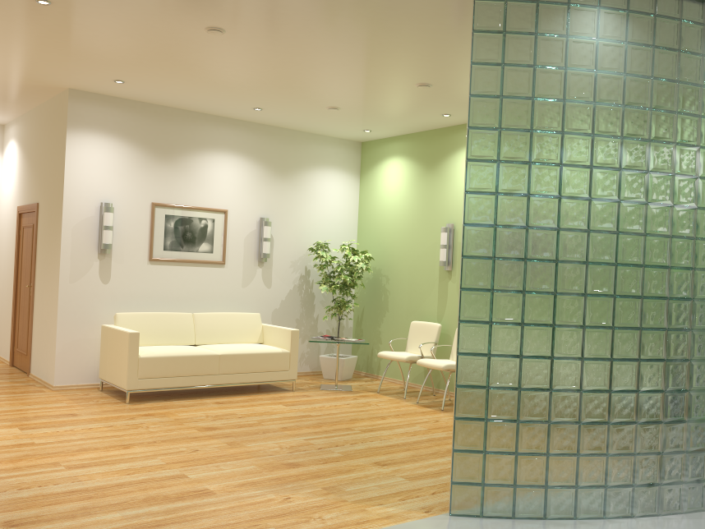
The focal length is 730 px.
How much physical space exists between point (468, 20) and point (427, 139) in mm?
4160

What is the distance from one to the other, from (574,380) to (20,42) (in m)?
5.44

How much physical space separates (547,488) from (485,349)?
0.94 metres

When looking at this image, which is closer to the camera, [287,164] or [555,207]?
[555,207]

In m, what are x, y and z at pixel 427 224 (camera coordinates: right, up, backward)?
(0.97, 0.51, -9.40)

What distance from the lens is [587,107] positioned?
4.52 m

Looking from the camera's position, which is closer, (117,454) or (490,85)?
(490,85)

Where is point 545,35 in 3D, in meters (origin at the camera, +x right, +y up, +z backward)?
(1.19, 1.41, -4.49)

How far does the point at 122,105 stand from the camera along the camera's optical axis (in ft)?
27.9

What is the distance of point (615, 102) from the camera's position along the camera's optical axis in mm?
4539

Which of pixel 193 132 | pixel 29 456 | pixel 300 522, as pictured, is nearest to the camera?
pixel 300 522

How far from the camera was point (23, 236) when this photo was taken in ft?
31.3

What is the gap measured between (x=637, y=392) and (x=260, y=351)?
4.85m

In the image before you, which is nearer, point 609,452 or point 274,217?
point 609,452

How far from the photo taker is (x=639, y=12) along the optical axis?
4.57 metres

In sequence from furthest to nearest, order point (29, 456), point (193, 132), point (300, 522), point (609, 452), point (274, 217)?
point (274, 217) > point (193, 132) > point (29, 456) > point (609, 452) > point (300, 522)

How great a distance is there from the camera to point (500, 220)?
448cm

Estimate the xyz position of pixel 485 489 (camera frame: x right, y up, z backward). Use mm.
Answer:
(817, -1383, -4462)

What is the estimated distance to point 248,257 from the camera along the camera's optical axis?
953 cm

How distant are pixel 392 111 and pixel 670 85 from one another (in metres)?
4.18

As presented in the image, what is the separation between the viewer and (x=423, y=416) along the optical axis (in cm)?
758

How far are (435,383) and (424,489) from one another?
419 centimetres

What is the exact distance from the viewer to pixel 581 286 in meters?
4.51
